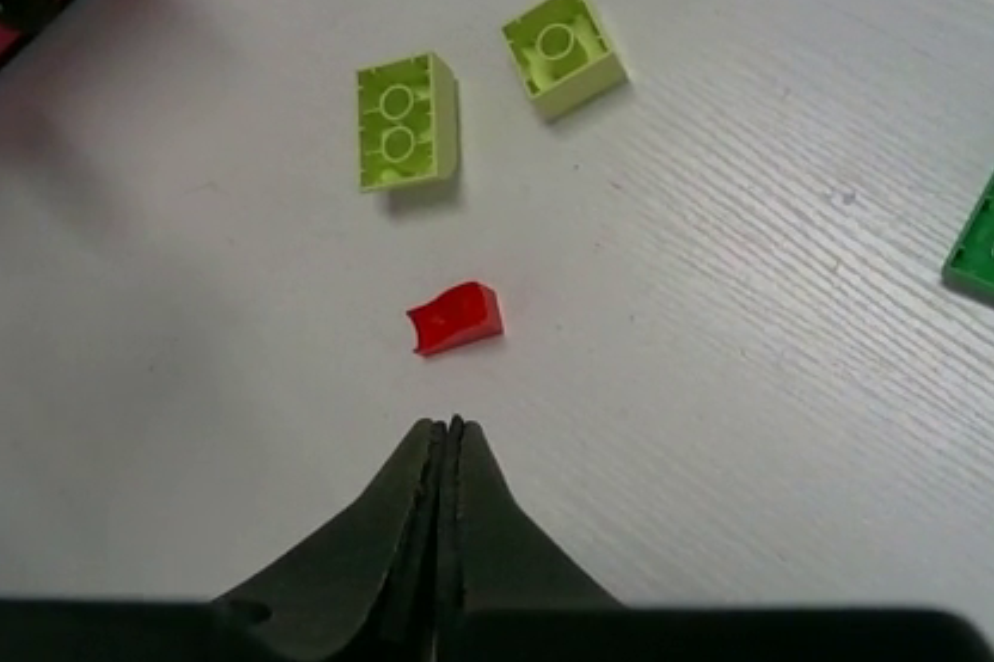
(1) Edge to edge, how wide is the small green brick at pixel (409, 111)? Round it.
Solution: 4 centimeters wide.
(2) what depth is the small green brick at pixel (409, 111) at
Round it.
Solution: 33 centimeters from the camera.
